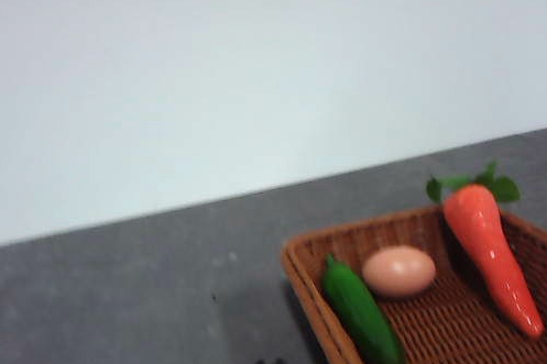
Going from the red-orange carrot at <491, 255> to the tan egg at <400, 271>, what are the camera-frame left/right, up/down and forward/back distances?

2.6 inches left / 0.5 inches down / 0.5 inches forward

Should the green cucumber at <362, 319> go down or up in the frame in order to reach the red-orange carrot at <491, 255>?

up

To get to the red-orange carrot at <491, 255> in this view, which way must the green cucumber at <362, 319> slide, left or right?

right

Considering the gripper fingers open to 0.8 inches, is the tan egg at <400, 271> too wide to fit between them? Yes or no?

yes

